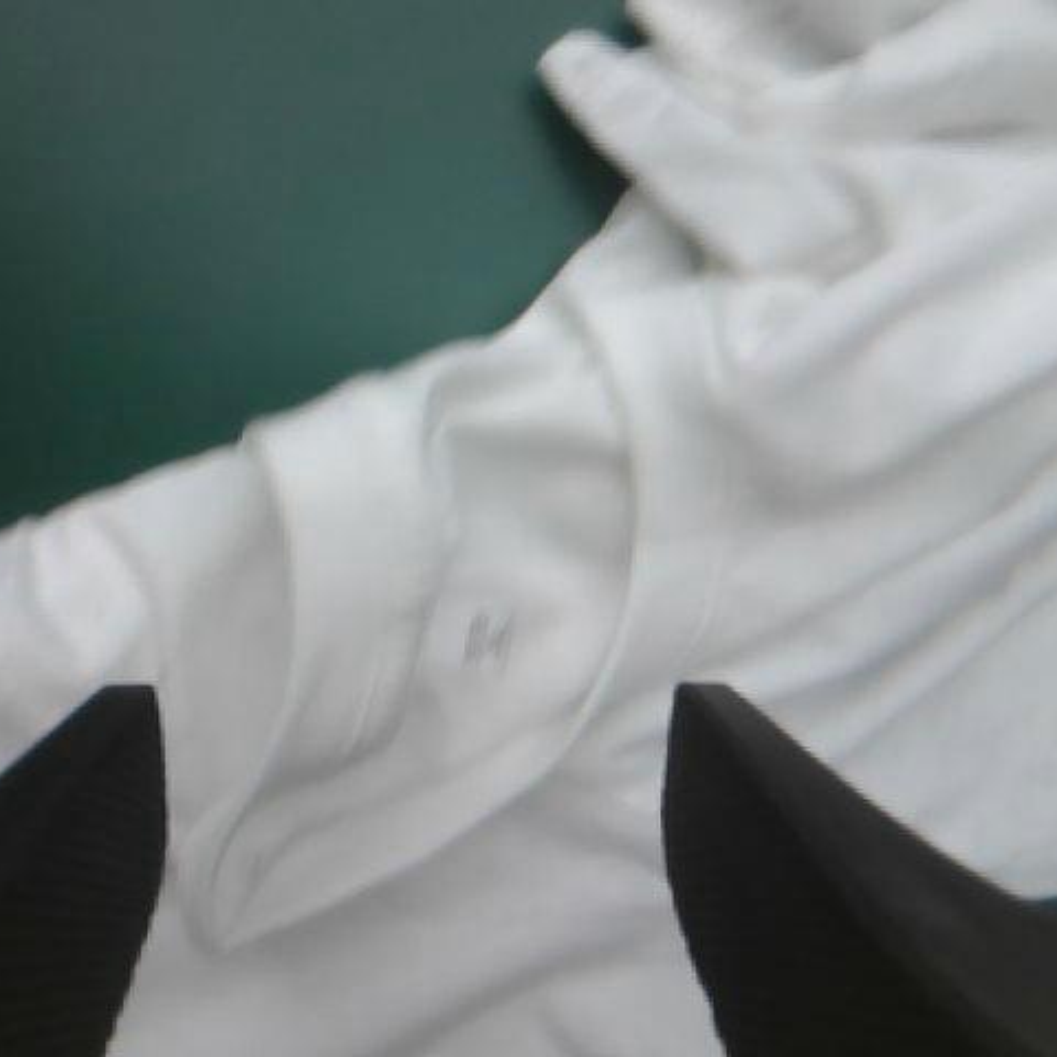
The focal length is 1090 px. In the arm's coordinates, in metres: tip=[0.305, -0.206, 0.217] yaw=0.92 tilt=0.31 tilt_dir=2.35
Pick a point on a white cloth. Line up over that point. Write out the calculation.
White cloth: at (807, 463)
Going straight down, the gripper lands at: (395, 585)
Offset right in the image ≈ 0.095 m
Offset up in the image ≈ 0.024 m
Image right, in the arm's axes = (cos(yaw), sin(yaw)) = (cos(0.92), sin(0.92)) = (0.606, 0.796)
Image up, in the arm's axes = (-sin(yaw), cos(yaw)) = (-0.796, 0.606)
Move = offset right × image right + offset up × image up = 0.095 × (0.606, 0.796) + 0.024 × (-0.796, 0.606) = (0.038, 0.090) m
Goal = tip + move = (0.305, -0.206) + (0.038, 0.090) = (0.343, -0.116) m
Distance to move = √(0.038² + 0.090²) = 0.098 m
Lined up before the move (within 0.02 m)? 0.098 ≥ 0.02, so no
